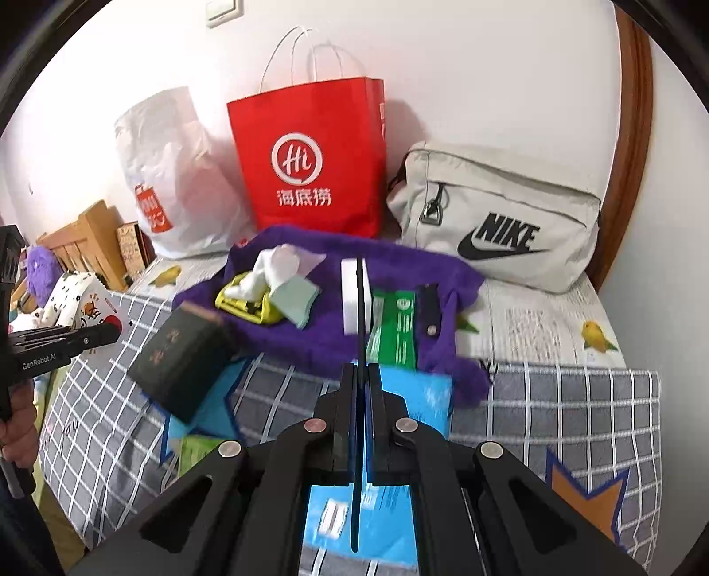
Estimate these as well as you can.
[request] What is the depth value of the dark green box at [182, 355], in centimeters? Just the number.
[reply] 23.2
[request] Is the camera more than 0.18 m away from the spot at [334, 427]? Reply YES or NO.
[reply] NO
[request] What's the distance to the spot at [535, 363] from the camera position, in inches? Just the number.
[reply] 10.1
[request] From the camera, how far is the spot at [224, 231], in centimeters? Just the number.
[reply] 44.6
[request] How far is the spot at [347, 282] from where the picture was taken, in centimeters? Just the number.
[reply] 30.5
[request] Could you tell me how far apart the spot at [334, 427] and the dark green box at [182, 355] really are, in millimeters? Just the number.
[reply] 231
